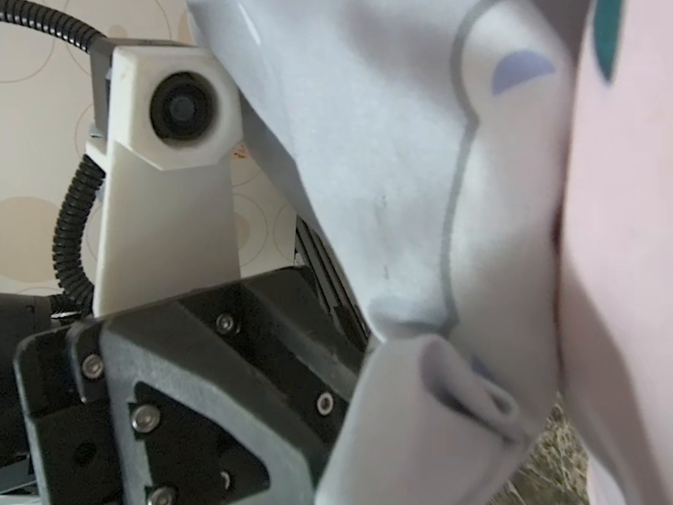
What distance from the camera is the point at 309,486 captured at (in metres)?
0.115

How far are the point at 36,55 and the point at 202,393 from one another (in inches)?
19.36

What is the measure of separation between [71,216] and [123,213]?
1.86 inches

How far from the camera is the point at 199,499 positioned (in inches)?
6.07

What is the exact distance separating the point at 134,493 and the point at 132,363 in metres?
0.038

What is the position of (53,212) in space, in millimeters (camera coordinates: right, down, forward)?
(-302, -41, 575)

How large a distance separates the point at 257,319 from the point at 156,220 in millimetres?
45

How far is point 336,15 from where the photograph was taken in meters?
0.095

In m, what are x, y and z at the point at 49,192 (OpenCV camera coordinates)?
(-0.301, -0.060, 0.564)

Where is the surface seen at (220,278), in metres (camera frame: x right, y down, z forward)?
(-0.042, 0.008, 0.194)

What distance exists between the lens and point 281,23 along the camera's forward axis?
109 millimetres

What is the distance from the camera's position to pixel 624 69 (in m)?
0.057

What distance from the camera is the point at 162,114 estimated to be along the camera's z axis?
0.160 metres

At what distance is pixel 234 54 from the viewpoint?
0.144m

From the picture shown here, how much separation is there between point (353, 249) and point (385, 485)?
5.0 cm

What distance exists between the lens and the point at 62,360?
6.43 inches

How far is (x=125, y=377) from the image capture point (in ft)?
0.500
